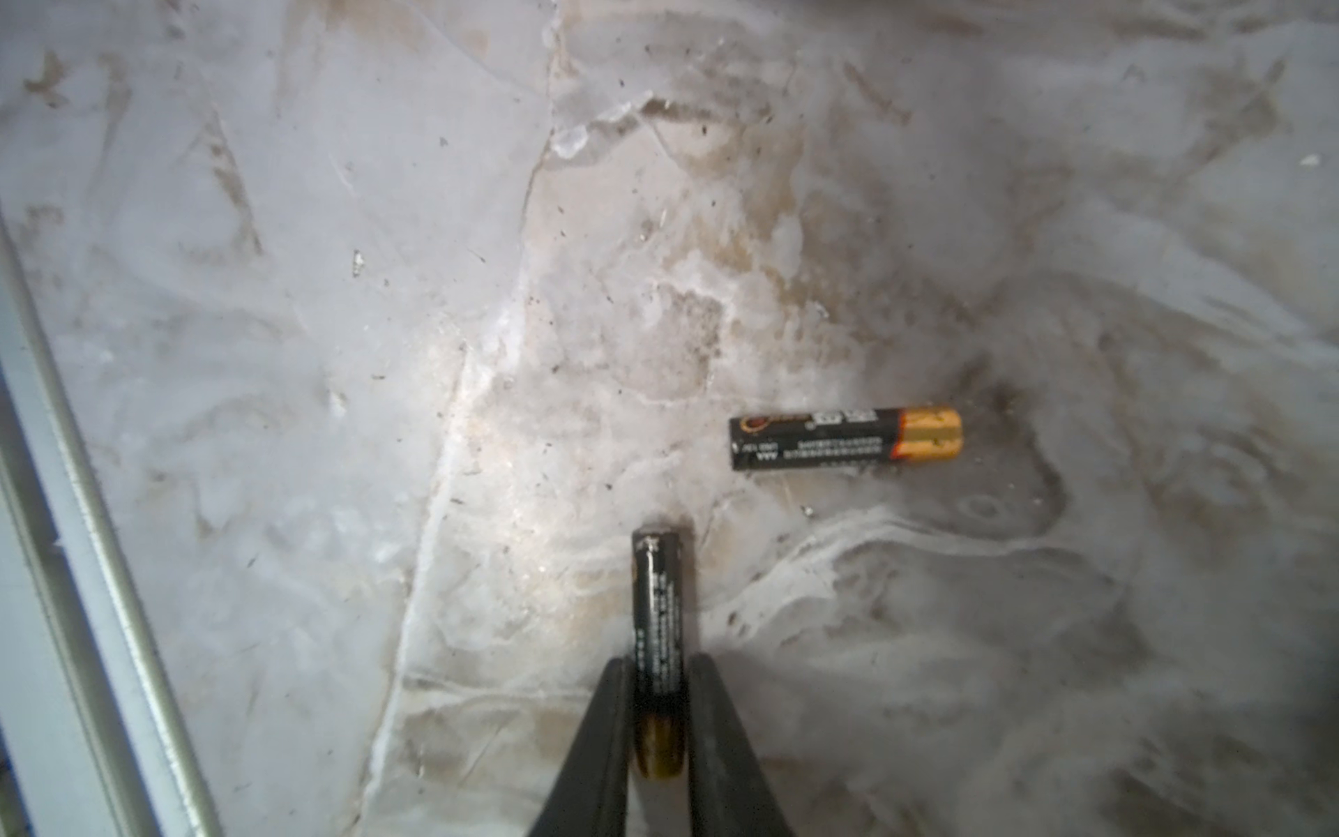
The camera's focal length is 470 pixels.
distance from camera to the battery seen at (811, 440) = 8.9 centimeters
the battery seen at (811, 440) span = 4.3 centimeters
